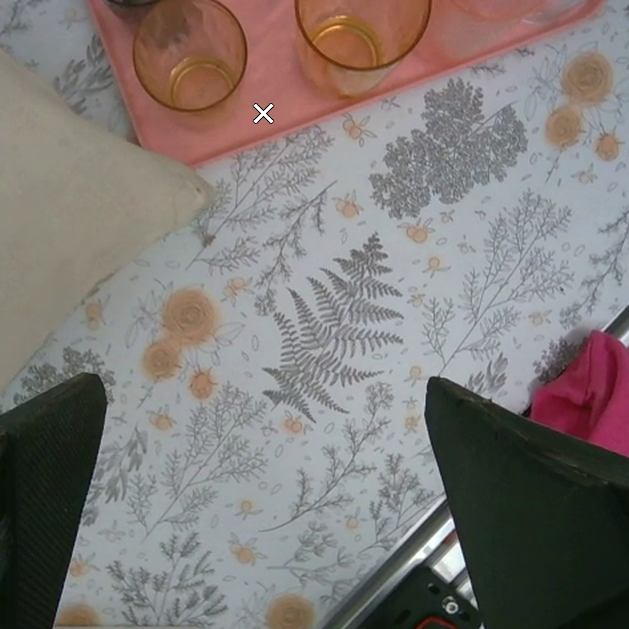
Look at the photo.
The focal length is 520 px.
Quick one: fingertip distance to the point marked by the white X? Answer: I estimate 31.5 cm.
